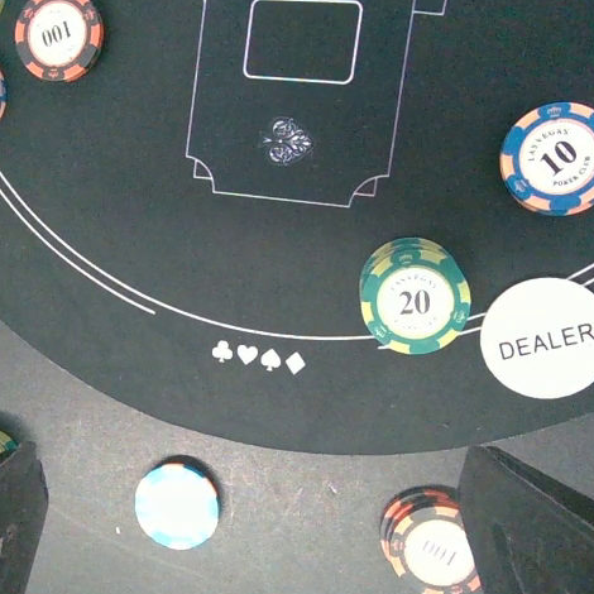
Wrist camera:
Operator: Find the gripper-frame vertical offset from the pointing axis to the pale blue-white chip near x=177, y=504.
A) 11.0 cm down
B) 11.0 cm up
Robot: A
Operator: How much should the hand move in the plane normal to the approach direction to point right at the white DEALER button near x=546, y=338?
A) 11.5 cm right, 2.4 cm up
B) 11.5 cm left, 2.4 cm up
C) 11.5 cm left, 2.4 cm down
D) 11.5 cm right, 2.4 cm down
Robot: D
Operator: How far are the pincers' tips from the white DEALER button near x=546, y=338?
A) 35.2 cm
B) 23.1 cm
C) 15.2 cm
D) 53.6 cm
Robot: C
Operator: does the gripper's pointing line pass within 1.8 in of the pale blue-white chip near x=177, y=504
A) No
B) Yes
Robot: A
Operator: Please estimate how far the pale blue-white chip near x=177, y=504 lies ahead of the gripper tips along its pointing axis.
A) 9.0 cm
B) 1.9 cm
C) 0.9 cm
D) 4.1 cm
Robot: A
